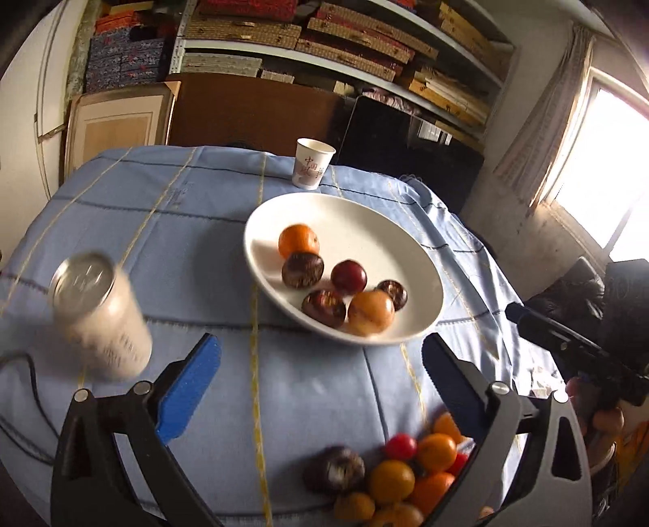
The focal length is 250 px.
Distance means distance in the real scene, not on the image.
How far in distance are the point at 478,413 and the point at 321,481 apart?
12.8 centimetres

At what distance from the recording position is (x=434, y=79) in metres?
1.008

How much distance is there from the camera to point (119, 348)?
0.114 meters

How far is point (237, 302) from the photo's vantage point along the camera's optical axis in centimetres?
23.1

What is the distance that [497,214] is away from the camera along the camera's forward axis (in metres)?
1.299

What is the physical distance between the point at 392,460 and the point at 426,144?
4.730ft

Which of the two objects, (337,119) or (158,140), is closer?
(158,140)

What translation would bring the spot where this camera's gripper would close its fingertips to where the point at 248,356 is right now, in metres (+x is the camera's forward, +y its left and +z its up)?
(0.065, 0.061, -0.041)

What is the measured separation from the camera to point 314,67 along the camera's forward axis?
3.214 ft

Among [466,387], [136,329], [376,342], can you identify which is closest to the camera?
[466,387]

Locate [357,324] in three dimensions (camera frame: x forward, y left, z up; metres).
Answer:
(0.227, -0.034, -0.054)

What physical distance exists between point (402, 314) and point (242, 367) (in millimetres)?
188

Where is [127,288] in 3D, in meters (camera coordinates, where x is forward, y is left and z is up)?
(0.124, 0.124, -0.013)

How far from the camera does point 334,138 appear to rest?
1147mm

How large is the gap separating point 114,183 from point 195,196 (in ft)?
0.537

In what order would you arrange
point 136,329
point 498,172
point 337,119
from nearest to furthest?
point 136,329
point 337,119
point 498,172

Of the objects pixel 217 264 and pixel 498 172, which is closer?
pixel 217 264

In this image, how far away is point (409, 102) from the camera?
117.8 cm

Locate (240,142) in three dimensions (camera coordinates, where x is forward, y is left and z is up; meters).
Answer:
(1.057, 0.391, 0.603)

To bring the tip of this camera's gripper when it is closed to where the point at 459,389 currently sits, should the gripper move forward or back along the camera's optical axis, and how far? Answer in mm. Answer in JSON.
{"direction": "back", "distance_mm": 59}

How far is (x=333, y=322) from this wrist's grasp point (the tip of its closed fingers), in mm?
91

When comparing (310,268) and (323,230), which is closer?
(310,268)

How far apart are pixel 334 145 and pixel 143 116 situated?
97.7 centimetres

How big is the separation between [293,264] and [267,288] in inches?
1.66

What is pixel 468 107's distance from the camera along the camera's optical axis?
1104mm

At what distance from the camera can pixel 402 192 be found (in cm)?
59.9

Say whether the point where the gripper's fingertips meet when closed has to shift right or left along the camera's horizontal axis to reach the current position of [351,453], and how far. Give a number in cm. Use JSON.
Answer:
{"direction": "right", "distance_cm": 2.2}
